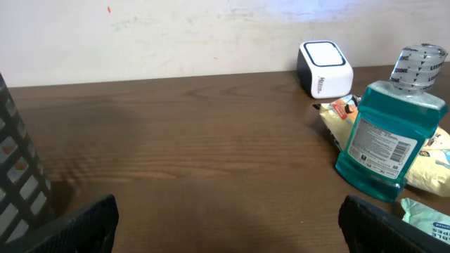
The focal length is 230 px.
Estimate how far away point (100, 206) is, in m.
0.082
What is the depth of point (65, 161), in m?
0.346
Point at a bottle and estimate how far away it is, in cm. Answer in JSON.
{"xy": [402, 112], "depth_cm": 22.0}
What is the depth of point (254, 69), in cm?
60.4
